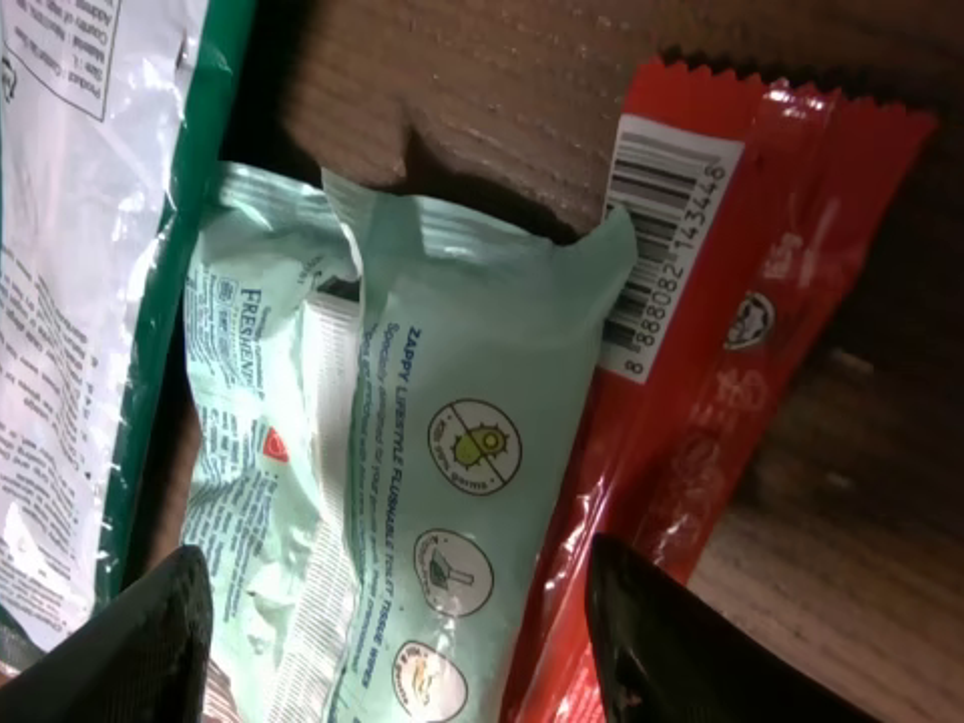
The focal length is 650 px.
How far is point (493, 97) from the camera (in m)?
0.10
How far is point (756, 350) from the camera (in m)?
0.09
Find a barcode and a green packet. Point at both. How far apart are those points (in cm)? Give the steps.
Barcode: pixel (675, 163), depth: about 8.6 cm
Green packet: pixel (394, 320), depth: about 9.4 cm
Gap across the image: about 4.2 cm
Depth gap = 9.4 - 8.6 = 0.8 cm
Straight-line distance = sqrt(gap across the image^2 + depth gap^2) = sqrt(4.2^2 + 0.8^2) = 4.3 cm
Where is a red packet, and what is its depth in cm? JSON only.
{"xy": [760, 167], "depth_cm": 8.1}
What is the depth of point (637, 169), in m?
0.09
